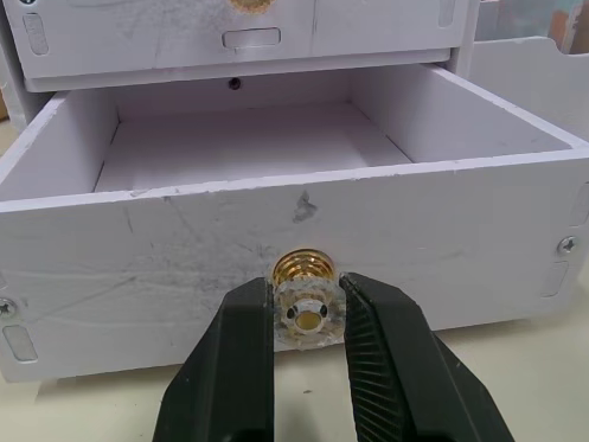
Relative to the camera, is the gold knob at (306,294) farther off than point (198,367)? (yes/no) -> Yes.
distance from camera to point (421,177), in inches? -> Around 3.9 in.
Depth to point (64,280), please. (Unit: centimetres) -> 9.6 cm or so.
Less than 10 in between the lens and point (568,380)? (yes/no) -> Yes.
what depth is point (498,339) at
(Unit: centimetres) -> Close to 13.6 cm.
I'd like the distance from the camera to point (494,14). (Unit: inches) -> Somewhere near 7.9 in.
